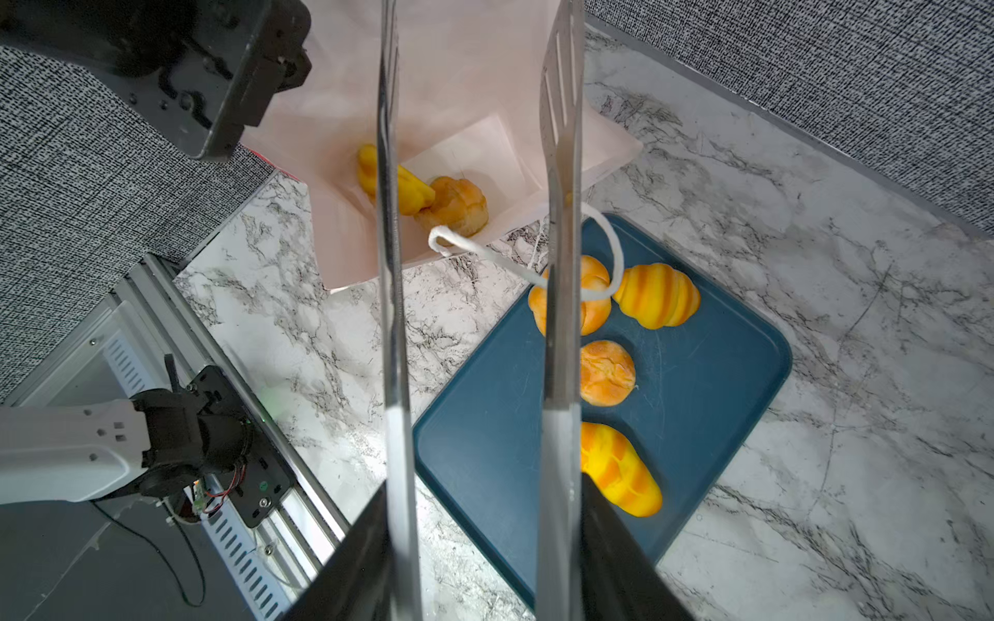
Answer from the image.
Input: After turning this image a quarter turn counterclockwise, is the twisted knot roll at [456, 207] above or below the striped croissant at [657, 295]?
Output: below
Input: If the camera had to dodge the striped croissant at [657, 295], which way should it dodge, right or left?
Output: left
